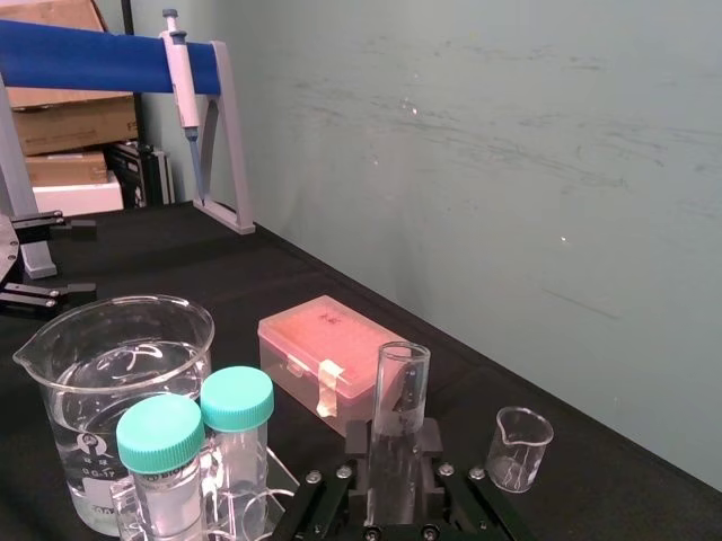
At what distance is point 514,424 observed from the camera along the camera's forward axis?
1.089ft

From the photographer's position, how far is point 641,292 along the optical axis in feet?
1.97

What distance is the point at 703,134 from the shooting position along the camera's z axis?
511 mm

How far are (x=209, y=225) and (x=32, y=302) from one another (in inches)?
17.02

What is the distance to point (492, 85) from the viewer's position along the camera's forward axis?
0.68 m

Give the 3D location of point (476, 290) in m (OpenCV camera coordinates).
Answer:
(0.201, 0.023, 0.802)

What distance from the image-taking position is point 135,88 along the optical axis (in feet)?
1.88

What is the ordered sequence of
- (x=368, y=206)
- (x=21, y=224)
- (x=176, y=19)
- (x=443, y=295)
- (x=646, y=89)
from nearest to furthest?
1. (x=21, y=224)
2. (x=646, y=89)
3. (x=176, y=19)
4. (x=443, y=295)
5. (x=368, y=206)

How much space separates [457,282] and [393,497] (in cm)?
70.1

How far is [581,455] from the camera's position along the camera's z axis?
359 mm

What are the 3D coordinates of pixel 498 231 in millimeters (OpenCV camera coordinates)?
(221, -77, 740)

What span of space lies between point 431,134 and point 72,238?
1.948 feet

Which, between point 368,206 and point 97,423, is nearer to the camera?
point 97,423

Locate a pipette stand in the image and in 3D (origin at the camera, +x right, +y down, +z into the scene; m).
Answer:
(205, 69), at (-0.230, -0.300, 0.635)

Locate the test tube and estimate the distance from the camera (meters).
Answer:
[401,389], 0.149 meters

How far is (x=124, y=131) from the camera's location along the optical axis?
1.68 metres

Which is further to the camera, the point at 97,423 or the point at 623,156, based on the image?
the point at 623,156

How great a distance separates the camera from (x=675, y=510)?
1.048 ft

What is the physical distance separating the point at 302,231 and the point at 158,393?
3.154 feet
